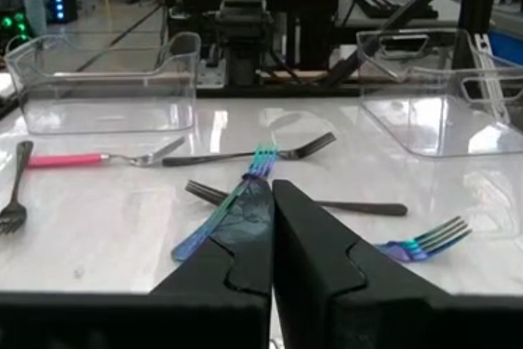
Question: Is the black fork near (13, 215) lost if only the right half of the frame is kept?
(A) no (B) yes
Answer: (B)

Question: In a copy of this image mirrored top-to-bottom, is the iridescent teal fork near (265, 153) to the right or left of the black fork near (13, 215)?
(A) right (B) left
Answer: (A)

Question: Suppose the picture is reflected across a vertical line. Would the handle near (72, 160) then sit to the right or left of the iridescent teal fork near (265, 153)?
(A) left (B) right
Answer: (B)

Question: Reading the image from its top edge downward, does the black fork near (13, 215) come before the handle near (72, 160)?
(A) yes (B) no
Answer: (B)

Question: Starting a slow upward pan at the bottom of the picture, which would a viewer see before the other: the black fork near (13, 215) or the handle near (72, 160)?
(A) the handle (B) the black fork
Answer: (B)

